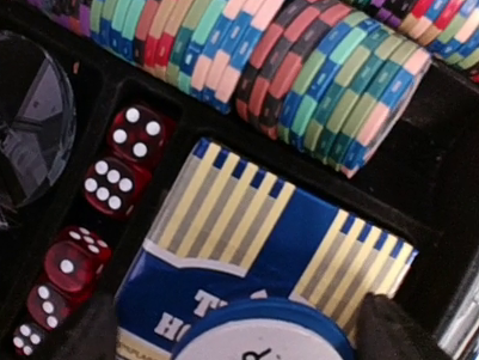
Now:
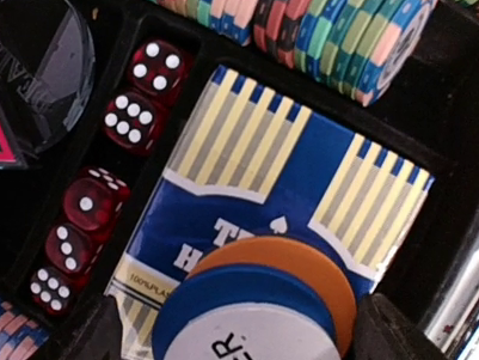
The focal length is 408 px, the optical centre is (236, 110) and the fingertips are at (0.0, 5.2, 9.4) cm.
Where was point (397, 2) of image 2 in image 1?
[386, 81]
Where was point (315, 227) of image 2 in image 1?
[296, 299]
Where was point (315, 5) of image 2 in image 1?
[300, 83]
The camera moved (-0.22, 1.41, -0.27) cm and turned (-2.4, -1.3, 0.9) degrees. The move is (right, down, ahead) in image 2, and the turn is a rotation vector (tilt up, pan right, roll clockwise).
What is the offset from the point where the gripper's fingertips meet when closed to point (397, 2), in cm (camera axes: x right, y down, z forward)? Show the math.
In image 1: (386, 81)
Lens distortion: too large to triangulate
Depth: about 8.7 cm
Right of the camera: about 3.7 cm
Down from the camera: about -2.5 cm
Offset = (right, down, depth) - fingertips = (3.7, -2.5, 8.7) - (0.0, 5.2, 9.4) = (3.7, -7.7, -0.7) cm
Would the fingertips close on that exact spot? no
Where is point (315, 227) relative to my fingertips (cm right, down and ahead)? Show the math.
In image 1: (296, 299)
Lens distortion: too large to triangulate
Depth: about 9.9 cm
Right of the camera: about 2.0 cm
Down from the camera: about 3.0 cm
Offset = (right, down, depth) - fingertips = (2.0, 3.0, 9.9) - (0.0, 5.2, 9.4) = (2.0, -2.2, 0.5) cm
Would the fingertips close on that exact spot? maybe
